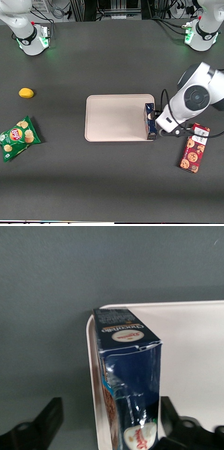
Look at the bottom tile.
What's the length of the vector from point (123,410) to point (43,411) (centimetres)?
As the crow flies, point (123,410) to point (43,411) is 5.7 cm.
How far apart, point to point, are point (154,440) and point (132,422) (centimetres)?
The Euclidean distance from point (154,440) to point (132,422) measures 2.7 cm.
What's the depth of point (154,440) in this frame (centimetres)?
The distance from the camera to point (154,440) is 12.7 cm.
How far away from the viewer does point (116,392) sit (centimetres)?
Point (116,392) lies at roughly 11.1 cm from the camera.
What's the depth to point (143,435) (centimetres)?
The camera sees point (143,435) at a depth of 12.1 cm.
